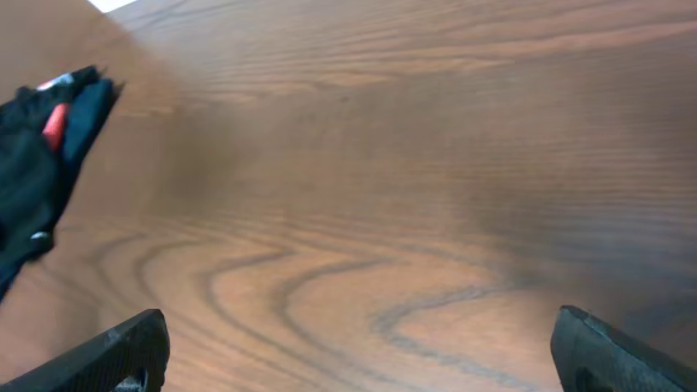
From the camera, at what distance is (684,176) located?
0.225 meters

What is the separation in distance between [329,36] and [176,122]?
24.2 centimetres

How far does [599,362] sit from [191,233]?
405mm

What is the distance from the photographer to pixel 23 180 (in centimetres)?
58.2

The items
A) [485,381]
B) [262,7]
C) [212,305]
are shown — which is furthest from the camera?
[262,7]

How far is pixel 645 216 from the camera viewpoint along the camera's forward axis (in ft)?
0.742

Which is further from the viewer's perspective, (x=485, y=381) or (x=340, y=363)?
(x=340, y=363)

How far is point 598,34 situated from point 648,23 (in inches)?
1.22

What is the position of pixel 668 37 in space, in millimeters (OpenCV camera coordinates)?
(224, -111, 266)

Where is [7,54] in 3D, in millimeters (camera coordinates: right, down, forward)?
(-726, -301, 844)

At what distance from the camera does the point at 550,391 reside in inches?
8.33

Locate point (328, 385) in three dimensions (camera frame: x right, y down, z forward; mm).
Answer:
(-14, 132, 273)

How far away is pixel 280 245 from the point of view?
35.1cm

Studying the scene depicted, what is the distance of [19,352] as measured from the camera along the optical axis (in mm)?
468

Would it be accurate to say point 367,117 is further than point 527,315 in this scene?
Yes

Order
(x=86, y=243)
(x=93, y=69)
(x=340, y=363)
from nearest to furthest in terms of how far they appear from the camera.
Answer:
(x=340, y=363) → (x=86, y=243) → (x=93, y=69)

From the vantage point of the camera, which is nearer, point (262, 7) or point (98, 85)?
point (262, 7)

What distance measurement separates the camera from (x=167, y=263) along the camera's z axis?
41.4 centimetres

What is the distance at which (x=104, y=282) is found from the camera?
452mm

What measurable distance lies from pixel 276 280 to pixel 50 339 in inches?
12.50

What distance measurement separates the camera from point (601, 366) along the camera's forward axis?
0.241ft

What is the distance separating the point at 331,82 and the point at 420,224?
0.202 m

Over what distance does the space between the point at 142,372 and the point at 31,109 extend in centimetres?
83.6
